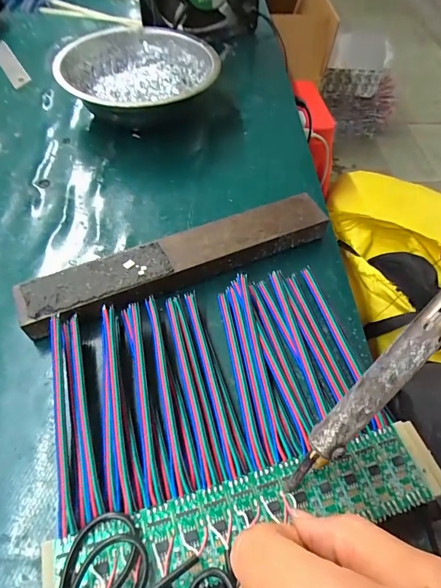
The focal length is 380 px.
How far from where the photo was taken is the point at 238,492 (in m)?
0.166

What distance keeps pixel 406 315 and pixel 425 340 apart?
2.460 feet

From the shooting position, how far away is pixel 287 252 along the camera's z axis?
0.808 feet

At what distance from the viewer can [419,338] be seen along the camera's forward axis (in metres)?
0.143

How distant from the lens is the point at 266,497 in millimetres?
165

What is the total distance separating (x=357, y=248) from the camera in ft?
3.195

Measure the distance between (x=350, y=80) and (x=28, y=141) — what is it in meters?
1.457

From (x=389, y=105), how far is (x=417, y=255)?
0.938 m

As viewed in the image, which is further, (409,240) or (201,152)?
(409,240)

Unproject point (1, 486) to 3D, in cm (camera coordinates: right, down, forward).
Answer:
(-9.8, 8.6, 16.9)

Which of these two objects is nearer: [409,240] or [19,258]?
[19,258]

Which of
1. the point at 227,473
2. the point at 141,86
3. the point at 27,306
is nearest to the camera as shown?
the point at 227,473

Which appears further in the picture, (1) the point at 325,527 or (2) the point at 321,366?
(2) the point at 321,366

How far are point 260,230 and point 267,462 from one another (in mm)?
131

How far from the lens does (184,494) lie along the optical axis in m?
0.165

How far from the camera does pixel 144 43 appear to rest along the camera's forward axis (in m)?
0.354

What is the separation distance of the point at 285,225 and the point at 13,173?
8.17 inches

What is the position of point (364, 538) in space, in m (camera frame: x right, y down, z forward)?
(0.047, 0.079, 0.123)

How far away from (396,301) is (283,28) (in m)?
1.057

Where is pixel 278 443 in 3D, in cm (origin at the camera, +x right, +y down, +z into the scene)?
(2.7, 7.0, 17.8)

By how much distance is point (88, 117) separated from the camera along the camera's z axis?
1.073 feet

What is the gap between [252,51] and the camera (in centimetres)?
43.6

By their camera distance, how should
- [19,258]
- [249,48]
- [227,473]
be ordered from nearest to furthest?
[227,473] < [19,258] < [249,48]
